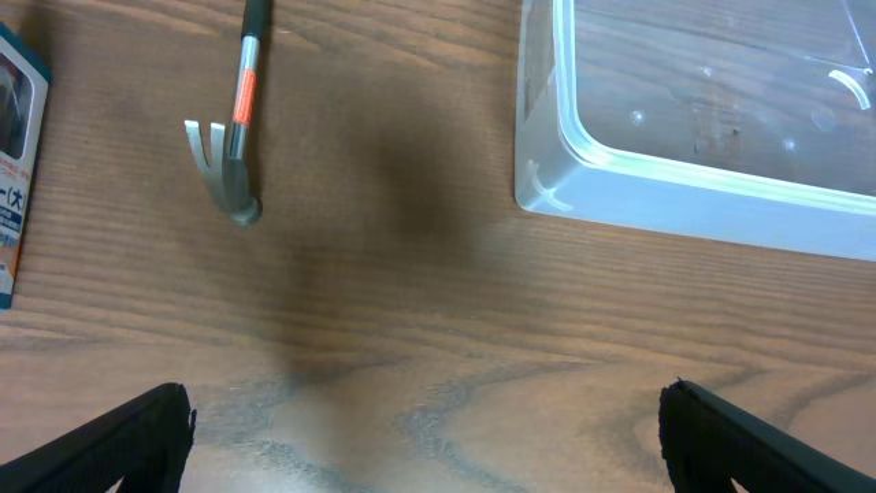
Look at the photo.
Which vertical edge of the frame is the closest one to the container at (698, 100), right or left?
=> right
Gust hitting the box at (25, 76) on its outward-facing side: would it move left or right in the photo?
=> right
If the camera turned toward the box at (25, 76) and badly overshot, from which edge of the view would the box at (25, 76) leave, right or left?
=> right
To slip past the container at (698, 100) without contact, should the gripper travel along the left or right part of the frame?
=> left
